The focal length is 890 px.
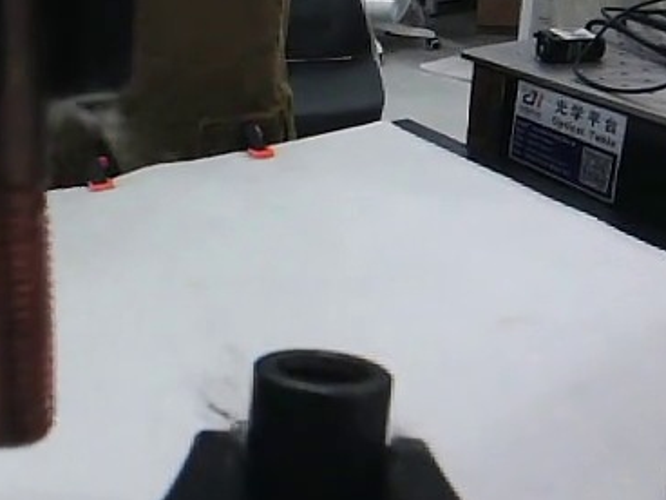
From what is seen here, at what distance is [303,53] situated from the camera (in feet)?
6.901

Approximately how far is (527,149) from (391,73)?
9.256ft

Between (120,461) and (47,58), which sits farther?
(120,461)

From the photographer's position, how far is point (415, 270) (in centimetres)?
55.0

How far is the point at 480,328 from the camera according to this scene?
0.486m

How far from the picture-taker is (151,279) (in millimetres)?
541

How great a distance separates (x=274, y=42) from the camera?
782mm

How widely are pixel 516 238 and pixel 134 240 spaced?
25.6cm

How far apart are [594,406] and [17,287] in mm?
376

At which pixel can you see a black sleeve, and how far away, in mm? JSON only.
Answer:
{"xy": [310, 480], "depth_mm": 104}

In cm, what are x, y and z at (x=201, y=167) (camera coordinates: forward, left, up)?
(71.7, 10.7, 6.7)

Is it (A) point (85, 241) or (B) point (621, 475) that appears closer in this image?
(B) point (621, 475)

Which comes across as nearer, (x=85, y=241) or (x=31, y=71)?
(x=31, y=71)

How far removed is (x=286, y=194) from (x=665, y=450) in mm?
350

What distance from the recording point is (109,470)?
1.251 feet

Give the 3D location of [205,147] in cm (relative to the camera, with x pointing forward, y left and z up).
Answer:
(77.4, 11.2, 9.0)

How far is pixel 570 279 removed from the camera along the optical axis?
53.6 cm

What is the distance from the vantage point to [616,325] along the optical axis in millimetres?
488
